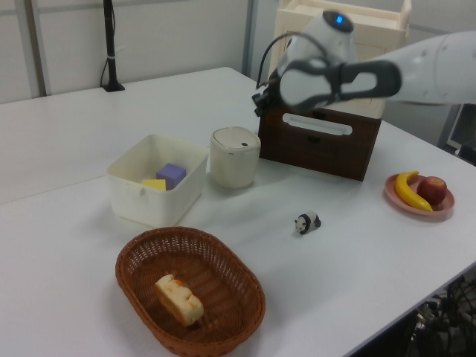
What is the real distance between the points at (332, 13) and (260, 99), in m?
0.266
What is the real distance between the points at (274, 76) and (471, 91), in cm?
47.4
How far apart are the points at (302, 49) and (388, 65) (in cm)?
24.9
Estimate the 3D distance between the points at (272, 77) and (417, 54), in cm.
39.8
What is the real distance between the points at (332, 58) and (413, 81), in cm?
22.0
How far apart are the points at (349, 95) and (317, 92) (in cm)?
6.8
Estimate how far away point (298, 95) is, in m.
0.852
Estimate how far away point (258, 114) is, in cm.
116.9
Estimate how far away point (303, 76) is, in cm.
83.8
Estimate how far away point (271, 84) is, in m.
1.055
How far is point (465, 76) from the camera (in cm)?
65.1
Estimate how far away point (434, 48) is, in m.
0.690
